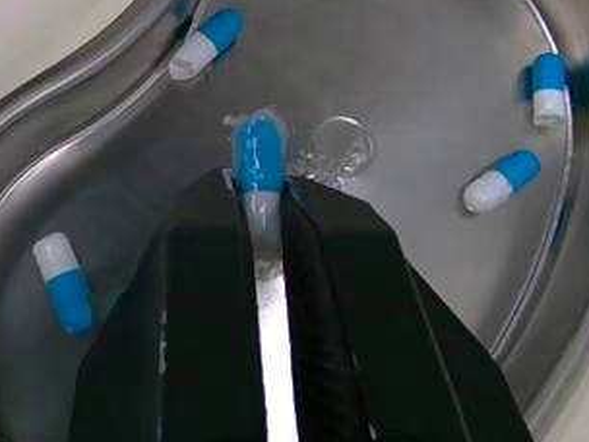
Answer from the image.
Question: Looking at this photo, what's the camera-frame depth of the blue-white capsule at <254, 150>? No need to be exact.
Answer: ~4 in

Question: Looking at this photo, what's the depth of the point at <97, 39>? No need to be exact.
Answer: ~6 in

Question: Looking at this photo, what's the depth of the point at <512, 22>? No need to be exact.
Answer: ~8 in

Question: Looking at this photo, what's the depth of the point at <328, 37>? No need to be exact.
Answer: ~7 in

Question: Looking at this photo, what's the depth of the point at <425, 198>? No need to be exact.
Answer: ~7 in

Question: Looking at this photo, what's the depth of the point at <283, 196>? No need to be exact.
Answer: ~4 in

